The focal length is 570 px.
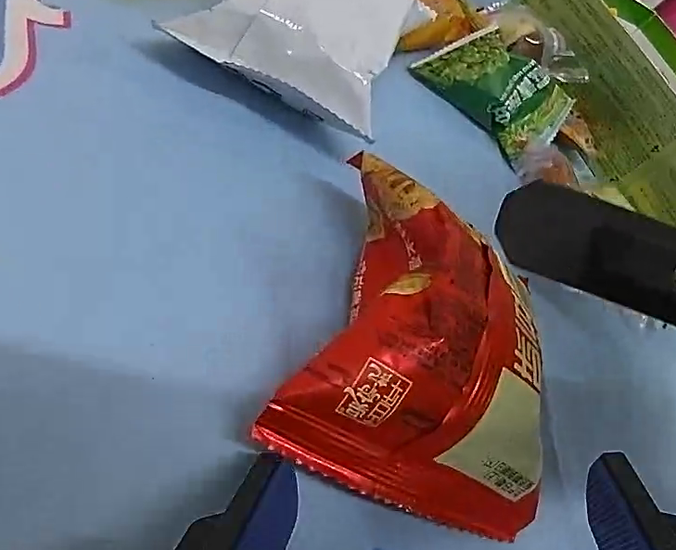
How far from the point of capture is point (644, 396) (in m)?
0.221

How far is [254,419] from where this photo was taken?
0.430ft

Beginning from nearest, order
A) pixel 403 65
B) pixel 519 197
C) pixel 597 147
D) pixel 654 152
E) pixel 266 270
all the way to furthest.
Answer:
pixel 519 197 → pixel 266 270 → pixel 403 65 → pixel 654 152 → pixel 597 147

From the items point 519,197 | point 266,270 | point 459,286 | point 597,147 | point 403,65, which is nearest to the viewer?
point 519,197

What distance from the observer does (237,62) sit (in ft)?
0.543

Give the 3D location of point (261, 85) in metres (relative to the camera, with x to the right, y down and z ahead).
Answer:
(-0.028, -0.064, 0.187)

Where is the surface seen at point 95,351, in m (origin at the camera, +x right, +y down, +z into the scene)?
(-0.055, 0.016, 0.120)

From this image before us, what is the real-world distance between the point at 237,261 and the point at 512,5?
264mm

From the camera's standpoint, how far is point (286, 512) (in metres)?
0.109

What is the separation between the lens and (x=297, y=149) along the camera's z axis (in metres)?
0.185

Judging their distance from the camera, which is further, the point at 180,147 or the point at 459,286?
the point at 180,147

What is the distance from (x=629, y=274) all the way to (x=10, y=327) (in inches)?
5.07

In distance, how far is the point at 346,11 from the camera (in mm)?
185

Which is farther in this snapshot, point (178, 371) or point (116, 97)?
point (116, 97)

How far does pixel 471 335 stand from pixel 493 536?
61mm

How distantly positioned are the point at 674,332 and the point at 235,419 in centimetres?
24.6

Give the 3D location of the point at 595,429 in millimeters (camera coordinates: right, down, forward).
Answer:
(95, 58, 191)

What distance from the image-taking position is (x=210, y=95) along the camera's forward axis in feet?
0.582

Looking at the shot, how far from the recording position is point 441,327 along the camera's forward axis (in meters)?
0.126

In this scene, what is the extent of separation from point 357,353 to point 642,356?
0.176 meters

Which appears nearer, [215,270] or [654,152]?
[215,270]

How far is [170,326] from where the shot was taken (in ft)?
0.434

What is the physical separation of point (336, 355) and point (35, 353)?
0.067 m
